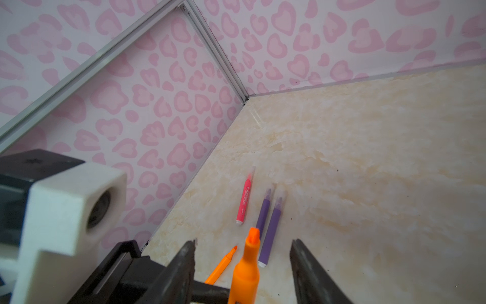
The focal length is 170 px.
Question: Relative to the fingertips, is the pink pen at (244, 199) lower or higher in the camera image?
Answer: higher

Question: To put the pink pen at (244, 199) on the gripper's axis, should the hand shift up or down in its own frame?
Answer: down

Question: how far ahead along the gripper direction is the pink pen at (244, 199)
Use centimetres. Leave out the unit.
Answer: 24.8

